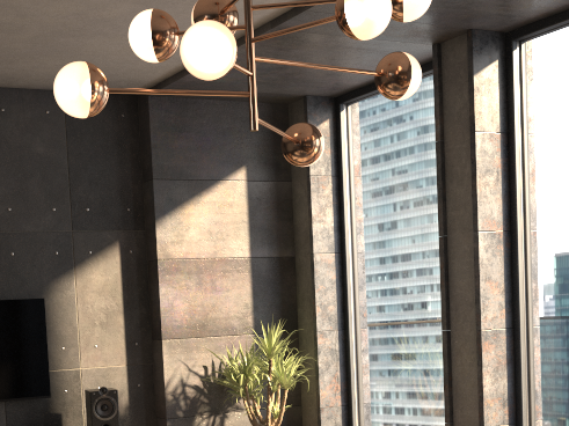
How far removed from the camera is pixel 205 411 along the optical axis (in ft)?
25.4

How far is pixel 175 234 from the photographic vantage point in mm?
7783

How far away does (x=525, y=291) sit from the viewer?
252 inches

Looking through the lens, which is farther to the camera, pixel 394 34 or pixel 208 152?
pixel 208 152

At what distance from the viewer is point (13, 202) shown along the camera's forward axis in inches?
291

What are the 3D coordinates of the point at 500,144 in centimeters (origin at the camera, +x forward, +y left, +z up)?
(648, -132, 41)

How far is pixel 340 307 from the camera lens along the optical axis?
806 centimetres

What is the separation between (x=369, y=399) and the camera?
25.7 feet

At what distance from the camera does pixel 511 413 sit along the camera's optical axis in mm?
6344

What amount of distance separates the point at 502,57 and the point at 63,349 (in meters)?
3.63

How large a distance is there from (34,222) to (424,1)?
4.37m

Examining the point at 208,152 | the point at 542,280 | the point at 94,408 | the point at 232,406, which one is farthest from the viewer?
the point at 208,152

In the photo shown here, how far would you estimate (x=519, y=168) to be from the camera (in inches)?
255

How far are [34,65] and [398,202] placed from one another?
269 cm

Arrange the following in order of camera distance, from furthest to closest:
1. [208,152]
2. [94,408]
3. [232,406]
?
[208,152] > [232,406] > [94,408]

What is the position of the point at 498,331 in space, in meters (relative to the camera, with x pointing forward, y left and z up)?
(6.35, -1.33, -0.73)

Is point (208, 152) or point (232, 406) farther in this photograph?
point (208, 152)

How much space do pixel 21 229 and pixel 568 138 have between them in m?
3.78

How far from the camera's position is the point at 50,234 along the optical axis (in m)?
7.50

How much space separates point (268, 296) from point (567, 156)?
2.82 m

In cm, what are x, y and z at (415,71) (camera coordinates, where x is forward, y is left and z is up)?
(427, -52, 55)

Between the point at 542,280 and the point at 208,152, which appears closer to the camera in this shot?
the point at 542,280

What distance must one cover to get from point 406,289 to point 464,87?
1.60 metres
